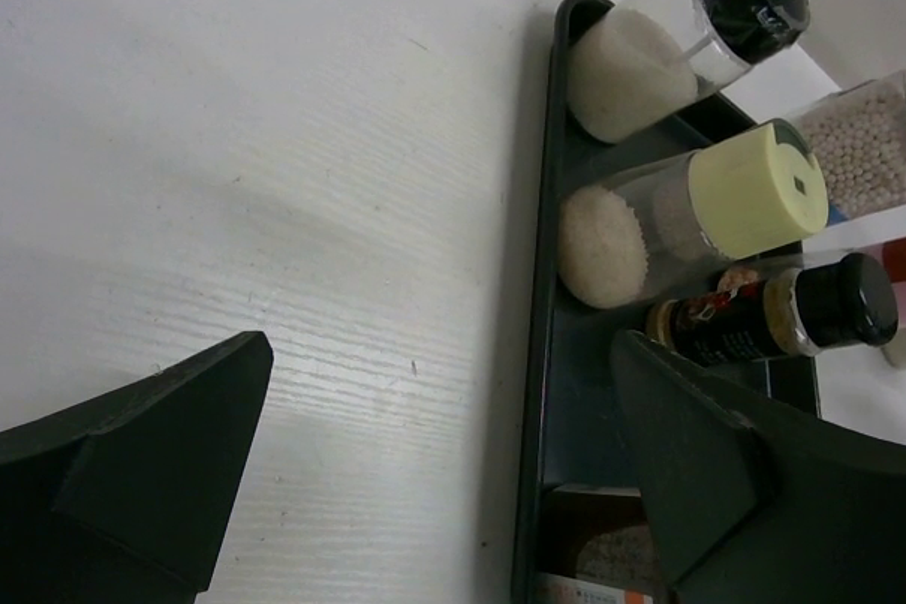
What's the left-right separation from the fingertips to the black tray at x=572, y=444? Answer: Right: 5.7 centimetres.
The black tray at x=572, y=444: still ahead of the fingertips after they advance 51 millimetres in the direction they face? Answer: Nope.
